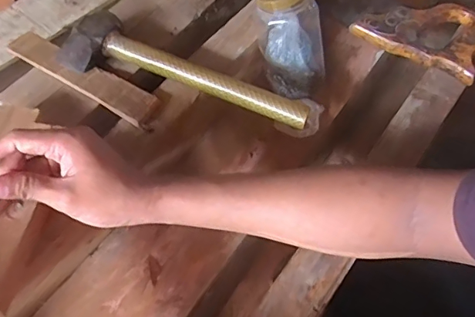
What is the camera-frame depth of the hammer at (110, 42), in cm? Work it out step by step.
Edge pixels: (63, 42), (308, 106)
Actual span across the line of sight ≈ 30.0 cm
Span in the image = √((308 − 63)² + (106 − 42)²) = 253 px
Focal length ≈ 450 px
Depth = focal length × actual span ÷ span in the image = 450 × 30.0 ÷ 253 = 53.4 cm
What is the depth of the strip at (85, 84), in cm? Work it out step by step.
Edge pixels: (11, 41), (152, 114)
Actual span across the line of sight ≈ 18.7 cm
Span in the image = √((152 − 11)² + (114 − 41)²) = 159 px
Depth = focal length × actual span ÷ span in the image = 450 × 18.7 ÷ 159 = 52.9 cm
